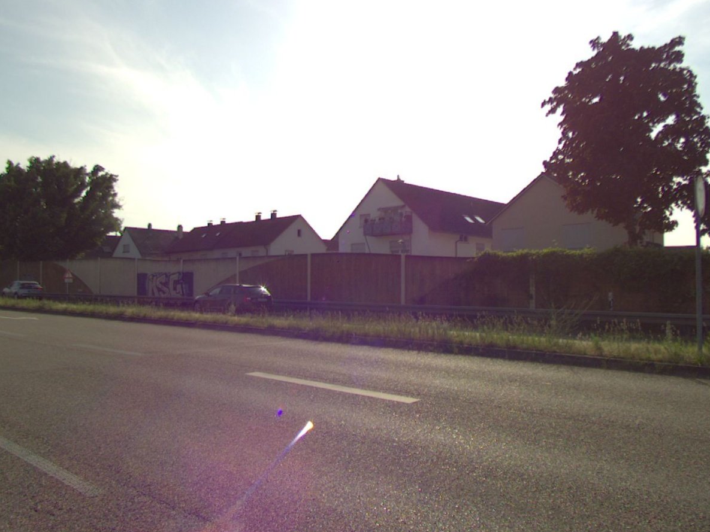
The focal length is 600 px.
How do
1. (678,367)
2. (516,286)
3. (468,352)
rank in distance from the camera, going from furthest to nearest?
(516,286) → (468,352) → (678,367)

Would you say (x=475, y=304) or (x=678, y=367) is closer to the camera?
(x=678, y=367)

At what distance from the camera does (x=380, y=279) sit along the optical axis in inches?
1076

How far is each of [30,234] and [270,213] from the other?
26.0 metres

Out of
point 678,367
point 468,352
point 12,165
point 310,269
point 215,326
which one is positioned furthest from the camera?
point 12,165

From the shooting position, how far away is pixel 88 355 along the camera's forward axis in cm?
1036

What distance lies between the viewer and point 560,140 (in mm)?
25558

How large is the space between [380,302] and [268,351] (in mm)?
14763

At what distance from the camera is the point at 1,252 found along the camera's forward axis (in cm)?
6504

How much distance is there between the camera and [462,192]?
65.4 meters

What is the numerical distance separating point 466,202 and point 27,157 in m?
48.7

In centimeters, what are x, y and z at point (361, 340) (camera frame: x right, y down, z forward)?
(13, 152, 1245)

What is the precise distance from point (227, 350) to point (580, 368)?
5.98m

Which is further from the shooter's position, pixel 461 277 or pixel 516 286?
pixel 461 277

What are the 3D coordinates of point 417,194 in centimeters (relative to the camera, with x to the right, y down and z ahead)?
(586, -656, 5643)

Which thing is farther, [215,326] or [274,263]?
[274,263]

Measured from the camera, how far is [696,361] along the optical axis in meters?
8.62

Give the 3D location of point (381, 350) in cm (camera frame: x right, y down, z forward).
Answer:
(46, 148, 1073)

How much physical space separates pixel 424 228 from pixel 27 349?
42.3m

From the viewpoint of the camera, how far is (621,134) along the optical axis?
74.1 feet

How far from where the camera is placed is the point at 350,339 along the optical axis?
12.7 m

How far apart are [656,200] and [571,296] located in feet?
29.2

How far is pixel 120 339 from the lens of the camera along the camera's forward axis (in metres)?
13.1
